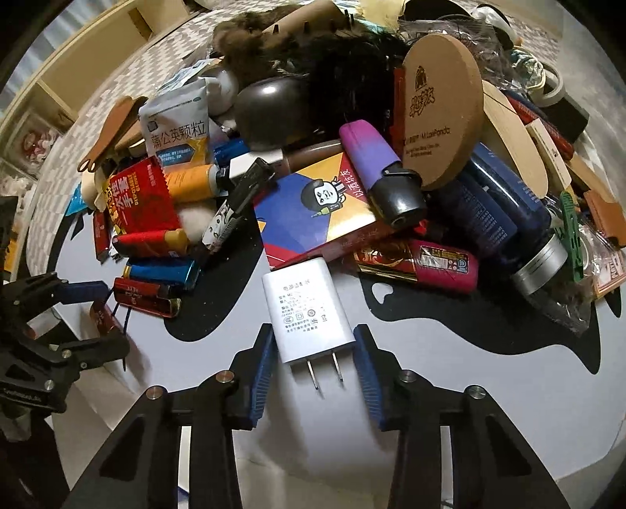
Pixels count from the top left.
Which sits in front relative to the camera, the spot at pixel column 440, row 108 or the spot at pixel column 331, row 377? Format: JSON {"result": "spot at pixel column 440, row 108"}
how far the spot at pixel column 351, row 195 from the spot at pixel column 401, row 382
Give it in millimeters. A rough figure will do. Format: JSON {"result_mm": 93}
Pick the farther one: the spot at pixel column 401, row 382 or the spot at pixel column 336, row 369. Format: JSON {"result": "spot at pixel column 336, row 369"}
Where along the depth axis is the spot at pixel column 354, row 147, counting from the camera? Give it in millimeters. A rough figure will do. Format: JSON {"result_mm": 121}
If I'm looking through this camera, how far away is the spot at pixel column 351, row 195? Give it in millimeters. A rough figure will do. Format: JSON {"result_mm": 122}
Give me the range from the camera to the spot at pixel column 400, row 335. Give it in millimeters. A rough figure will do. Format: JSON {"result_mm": 119}
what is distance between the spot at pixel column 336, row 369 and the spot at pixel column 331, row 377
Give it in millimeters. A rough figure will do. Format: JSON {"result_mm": 5}
